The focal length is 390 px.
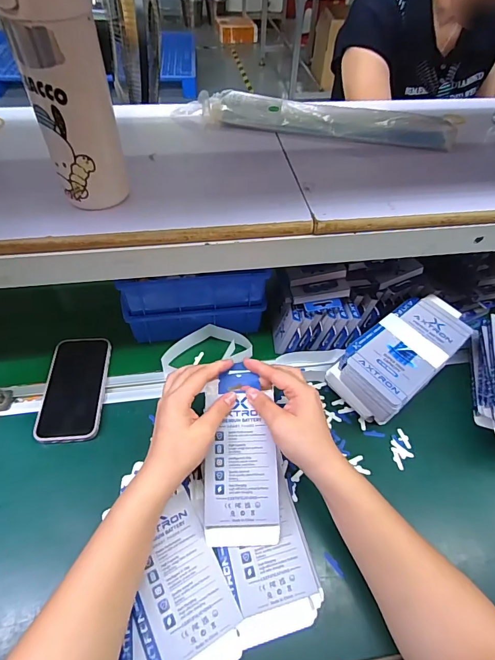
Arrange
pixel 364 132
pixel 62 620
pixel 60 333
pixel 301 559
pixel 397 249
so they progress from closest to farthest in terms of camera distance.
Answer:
pixel 62 620, pixel 301 559, pixel 397 249, pixel 364 132, pixel 60 333

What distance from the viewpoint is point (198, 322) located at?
543 millimetres

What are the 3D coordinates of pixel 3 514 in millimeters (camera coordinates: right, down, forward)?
(-264, 199, 419)

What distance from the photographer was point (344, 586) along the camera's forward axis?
0.39 m

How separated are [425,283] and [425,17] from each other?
0.62 meters

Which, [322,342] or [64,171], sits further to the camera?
[322,342]

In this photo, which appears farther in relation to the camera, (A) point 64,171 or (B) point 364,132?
(B) point 364,132

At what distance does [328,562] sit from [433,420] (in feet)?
0.74

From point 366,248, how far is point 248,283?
158 mm

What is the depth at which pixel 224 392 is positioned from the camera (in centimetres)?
44.1

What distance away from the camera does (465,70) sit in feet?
2.85

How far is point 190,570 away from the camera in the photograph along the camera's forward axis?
38.9 centimetres

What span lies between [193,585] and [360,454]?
236mm

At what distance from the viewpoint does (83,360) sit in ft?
1.71

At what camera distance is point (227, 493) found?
0.41 metres

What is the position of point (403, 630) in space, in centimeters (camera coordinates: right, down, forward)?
(13.7, 26.4, 34.3)

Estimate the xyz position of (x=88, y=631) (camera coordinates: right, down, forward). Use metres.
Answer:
(-0.127, 0.241, 0.312)

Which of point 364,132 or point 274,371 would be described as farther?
point 364,132

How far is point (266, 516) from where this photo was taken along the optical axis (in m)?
0.40

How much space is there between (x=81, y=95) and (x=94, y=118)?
0.02 meters

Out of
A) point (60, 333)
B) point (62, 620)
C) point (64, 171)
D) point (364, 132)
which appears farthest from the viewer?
point (60, 333)

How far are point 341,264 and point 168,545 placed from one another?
38.2 cm

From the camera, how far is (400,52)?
813mm
